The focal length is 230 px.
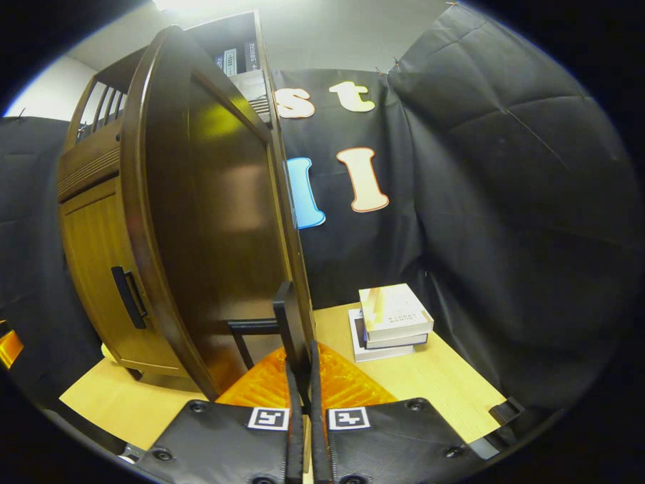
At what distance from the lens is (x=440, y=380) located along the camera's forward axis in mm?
387

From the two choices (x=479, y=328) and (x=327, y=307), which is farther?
(x=327, y=307)

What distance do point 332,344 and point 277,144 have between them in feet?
2.02

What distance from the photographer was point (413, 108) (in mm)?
809

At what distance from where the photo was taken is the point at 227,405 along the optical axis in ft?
0.19

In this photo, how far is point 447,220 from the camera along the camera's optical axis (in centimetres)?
78.5

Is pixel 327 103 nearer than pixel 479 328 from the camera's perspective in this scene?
No

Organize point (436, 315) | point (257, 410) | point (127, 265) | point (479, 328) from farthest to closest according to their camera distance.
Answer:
1. point (436, 315)
2. point (479, 328)
3. point (127, 265)
4. point (257, 410)

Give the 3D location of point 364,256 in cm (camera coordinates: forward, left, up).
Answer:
(97.8, -18.4, -7.1)

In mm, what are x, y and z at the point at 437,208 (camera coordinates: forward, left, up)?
(834, -462, 155)

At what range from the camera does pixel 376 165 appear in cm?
95.4

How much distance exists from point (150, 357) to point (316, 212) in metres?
0.78

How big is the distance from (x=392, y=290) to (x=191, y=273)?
0.70 meters

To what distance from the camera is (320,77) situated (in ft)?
3.12

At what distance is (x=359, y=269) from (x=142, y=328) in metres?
0.84

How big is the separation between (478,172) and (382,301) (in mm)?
553

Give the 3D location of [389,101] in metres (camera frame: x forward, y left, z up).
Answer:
(0.942, -0.364, 0.819)

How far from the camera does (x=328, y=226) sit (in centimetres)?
93.1

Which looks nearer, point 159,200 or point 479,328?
point 159,200

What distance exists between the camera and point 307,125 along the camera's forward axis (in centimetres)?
91.7

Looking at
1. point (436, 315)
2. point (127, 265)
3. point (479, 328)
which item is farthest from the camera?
point (436, 315)

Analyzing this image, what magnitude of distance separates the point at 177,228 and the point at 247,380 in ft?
0.30

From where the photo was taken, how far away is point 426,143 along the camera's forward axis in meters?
0.81
